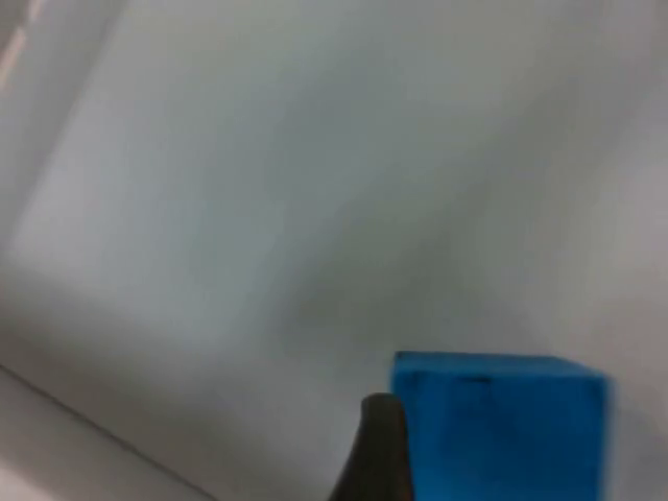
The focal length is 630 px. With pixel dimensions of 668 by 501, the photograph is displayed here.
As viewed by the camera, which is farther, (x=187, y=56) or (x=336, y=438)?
(x=187, y=56)

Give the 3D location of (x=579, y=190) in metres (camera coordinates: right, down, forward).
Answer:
(0.081, -0.026, 0.211)

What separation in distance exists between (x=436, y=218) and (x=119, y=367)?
11.7cm

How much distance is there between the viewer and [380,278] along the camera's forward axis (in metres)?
0.213

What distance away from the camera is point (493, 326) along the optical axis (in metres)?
0.206

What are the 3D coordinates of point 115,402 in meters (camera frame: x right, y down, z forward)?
(-0.072, 0.044, 0.211)

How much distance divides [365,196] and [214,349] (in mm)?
73

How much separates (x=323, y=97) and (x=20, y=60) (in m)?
0.112

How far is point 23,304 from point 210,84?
99mm

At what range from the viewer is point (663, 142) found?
212 millimetres

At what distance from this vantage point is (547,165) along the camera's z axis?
21.2 centimetres

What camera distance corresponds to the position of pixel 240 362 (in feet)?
0.690

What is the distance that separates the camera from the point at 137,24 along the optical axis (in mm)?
230

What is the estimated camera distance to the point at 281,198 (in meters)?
0.221

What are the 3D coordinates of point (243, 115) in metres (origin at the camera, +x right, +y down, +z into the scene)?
(-0.031, -0.054, 0.223)

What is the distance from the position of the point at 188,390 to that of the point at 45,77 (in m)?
0.125

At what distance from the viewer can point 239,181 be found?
0.223 metres

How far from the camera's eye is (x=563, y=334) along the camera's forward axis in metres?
0.204

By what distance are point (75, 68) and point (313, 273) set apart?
11.5cm
